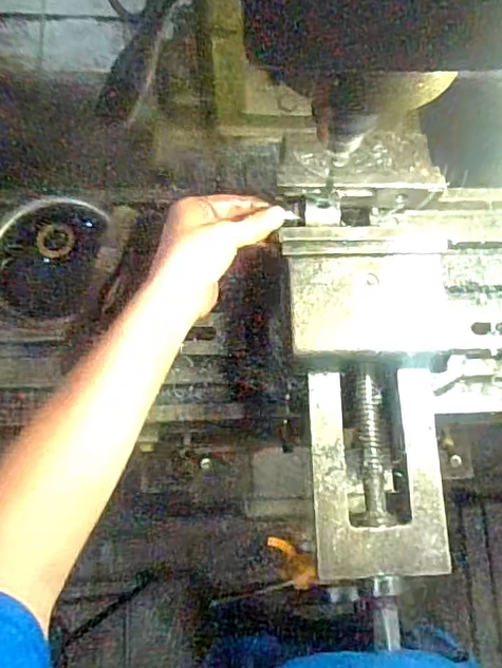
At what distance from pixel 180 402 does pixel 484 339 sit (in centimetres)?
27.7

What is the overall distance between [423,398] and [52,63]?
162.0 centimetres

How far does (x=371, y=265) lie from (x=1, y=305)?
32.4 centimetres

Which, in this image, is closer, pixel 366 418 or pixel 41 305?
pixel 366 418

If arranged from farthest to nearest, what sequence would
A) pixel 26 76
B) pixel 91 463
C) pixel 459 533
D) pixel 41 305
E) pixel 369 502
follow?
1. pixel 26 76
2. pixel 459 533
3. pixel 41 305
4. pixel 369 502
5. pixel 91 463

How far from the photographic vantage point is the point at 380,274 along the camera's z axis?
53.0cm

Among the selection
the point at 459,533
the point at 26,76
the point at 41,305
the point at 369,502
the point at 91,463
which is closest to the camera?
the point at 91,463

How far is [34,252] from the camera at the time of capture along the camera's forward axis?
1.764 ft

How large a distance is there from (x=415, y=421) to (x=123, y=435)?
209 millimetres

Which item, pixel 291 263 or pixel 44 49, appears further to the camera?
pixel 44 49

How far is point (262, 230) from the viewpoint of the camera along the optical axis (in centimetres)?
45.3

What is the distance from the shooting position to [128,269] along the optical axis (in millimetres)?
533

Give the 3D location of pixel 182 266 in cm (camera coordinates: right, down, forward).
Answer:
(-4.7, -4.7, 41.5)

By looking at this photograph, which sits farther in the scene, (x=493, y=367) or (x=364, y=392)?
(x=493, y=367)

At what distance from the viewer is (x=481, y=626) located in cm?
67.2

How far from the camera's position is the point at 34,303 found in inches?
20.62

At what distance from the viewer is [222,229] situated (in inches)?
17.14

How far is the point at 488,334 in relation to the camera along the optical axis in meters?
0.524

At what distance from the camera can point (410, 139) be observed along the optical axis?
1.578 ft

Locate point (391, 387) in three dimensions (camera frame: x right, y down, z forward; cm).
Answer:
(10.9, 4.2, 45.9)

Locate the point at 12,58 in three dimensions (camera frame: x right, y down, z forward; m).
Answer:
(-0.656, -0.761, 1.674)

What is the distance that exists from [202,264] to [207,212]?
0.050m

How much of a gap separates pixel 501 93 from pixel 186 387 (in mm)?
522
